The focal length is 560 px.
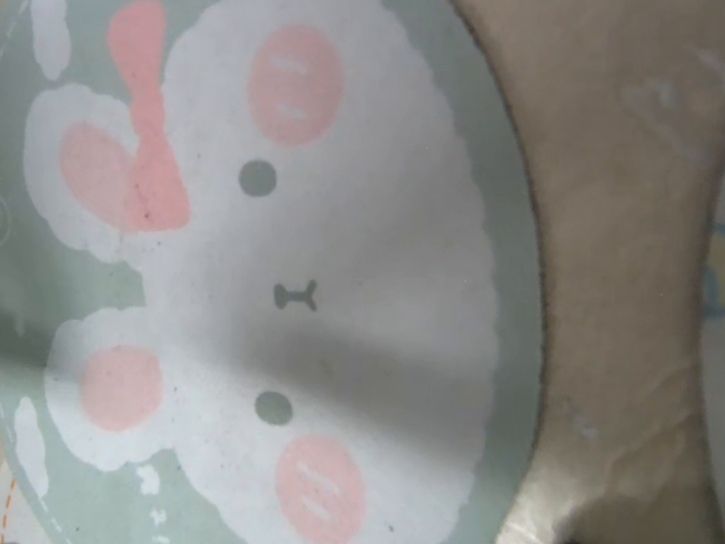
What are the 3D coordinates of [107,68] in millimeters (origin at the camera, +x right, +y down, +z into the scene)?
(-65, -48, 135)

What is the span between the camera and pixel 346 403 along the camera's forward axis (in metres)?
0.118

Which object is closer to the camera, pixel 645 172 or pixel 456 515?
pixel 645 172

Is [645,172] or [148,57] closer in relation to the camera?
[645,172]

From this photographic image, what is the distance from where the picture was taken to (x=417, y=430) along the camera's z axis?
11.2 cm

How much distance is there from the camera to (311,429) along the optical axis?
0.403 feet

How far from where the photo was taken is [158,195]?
133 millimetres

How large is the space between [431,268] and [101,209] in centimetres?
9.1

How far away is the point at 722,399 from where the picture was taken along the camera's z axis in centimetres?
9.0

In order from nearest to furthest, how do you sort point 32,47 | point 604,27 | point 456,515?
point 604,27
point 456,515
point 32,47

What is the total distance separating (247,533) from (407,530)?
0.141 ft

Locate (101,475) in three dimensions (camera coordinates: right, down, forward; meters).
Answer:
(-0.078, 0.056, 0.159)

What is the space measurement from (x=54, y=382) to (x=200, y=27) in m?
0.110

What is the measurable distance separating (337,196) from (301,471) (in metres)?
0.058

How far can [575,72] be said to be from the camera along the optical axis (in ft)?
0.302

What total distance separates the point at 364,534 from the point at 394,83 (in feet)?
0.281

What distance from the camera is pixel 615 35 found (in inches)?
3.50

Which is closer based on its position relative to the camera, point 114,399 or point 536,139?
point 536,139

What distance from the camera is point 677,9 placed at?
8.5cm

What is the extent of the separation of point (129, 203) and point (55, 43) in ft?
0.155

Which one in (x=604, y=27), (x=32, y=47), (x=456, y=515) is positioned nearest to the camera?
(x=604, y=27)

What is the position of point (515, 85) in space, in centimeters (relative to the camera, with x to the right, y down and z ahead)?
(2.4, -2.8, 9.6)

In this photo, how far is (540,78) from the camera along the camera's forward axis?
0.094m
